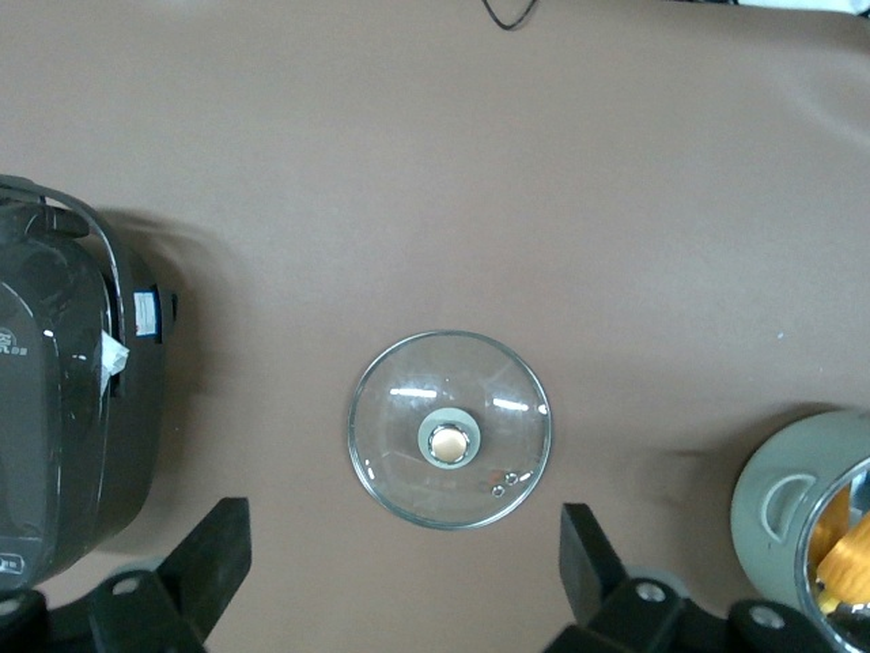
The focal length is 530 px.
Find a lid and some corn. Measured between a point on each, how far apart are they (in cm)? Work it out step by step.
Lid: at (449, 429), depth: about 57.5 cm
Corn: at (850, 551), depth: about 54.9 cm
Difference in the image plane: about 43.9 cm
Depth difference = 57.5 - 54.9 = 2.6 cm
Total distance = sqrt(difference in the image plane^2 + depth difference^2) = sqrt(43.9^2 + 2.6^2) = 44.0 cm
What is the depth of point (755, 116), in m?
0.59
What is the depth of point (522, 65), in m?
0.60
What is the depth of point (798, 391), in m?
0.61
